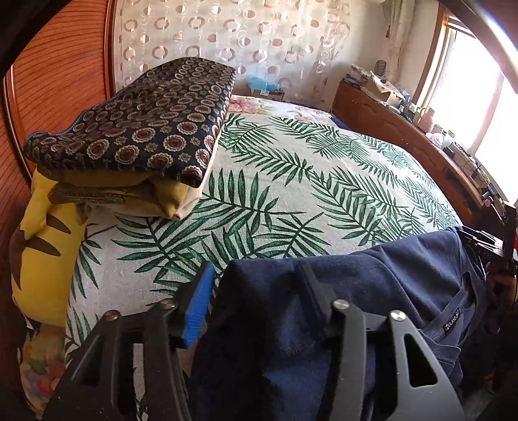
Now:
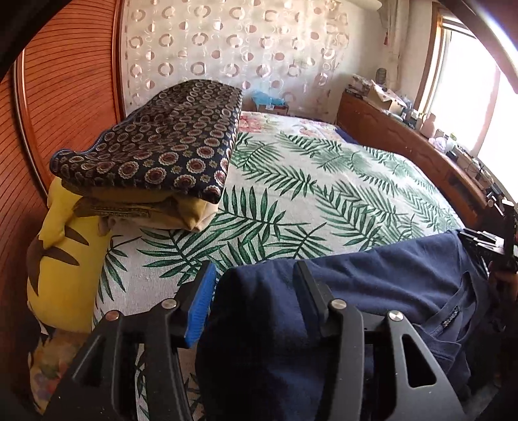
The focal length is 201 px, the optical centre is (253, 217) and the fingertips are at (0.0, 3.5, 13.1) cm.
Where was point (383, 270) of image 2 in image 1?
[386, 269]
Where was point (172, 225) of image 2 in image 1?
[150, 212]
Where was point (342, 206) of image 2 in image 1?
[340, 195]
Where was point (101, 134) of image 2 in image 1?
[80, 114]
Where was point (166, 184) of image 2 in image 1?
[140, 164]
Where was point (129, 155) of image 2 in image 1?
[103, 133]
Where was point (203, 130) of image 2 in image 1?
[188, 105]
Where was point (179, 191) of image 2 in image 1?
[155, 172]
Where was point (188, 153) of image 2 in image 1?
[167, 129]
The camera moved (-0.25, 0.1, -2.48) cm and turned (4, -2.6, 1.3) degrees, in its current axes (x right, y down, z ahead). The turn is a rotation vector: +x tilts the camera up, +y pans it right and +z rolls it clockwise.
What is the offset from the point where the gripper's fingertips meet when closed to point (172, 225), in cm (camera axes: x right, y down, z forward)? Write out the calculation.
Match in image 1: (150, 212)
Lens distortion: too large to triangulate
Depth ≈ 17.9 cm
Right of the camera ≈ -7.7 cm
Down from the camera ≈ 0.7 cm
Offset = (right, down, depth) - fingertips = (-7.7, 0.7, 17.9) - (0.0, 3.5, 13.1) = (-7.7, -2.8, 4.8) cm
Between the fingers? no
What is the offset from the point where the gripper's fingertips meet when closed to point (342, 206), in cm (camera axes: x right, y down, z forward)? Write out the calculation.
Match in image 1: (340, 195)
Lens distortion: small
Without the rotation = (340, 195) rotated by (-4, 2.6, -1.3) degrees = (350, 207)
Parallax in x = 350 - 342 = 8 px, too small to triangulate
Depth ≈ 25.0 cm
Right of the camera ≈ 11.8 cm
Down from the camera ≈ -1.5 cm
Offset = (right, down, depth) - fingertips = (11.8, -1.5, 25.0) - (0.0, 3.5, 13.1) = (11.8, -5.0, 11.9) cm
Between the fingers? no
